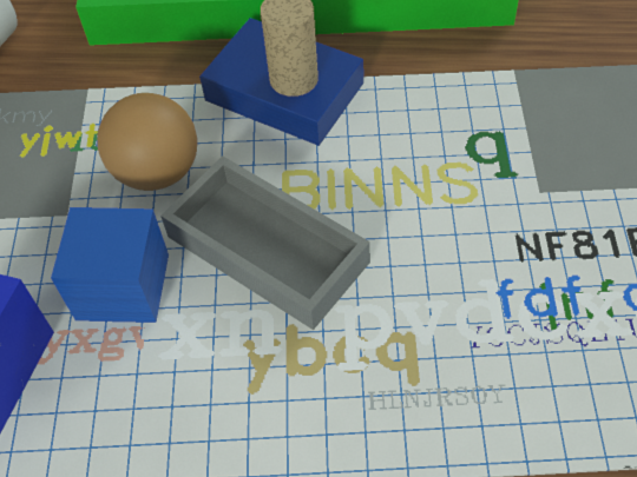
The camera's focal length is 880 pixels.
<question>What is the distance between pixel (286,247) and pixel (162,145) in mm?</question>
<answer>67</answer>
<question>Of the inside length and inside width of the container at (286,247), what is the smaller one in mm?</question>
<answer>33</answer>
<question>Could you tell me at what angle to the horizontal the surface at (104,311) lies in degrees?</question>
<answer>90</answer>
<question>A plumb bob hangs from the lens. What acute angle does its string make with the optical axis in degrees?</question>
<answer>34</answer>
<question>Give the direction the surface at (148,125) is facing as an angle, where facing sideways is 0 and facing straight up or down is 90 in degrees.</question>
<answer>65</answer>
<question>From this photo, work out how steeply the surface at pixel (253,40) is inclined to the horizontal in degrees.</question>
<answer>0</answer>
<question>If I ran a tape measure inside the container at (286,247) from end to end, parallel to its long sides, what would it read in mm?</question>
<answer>72</answer>
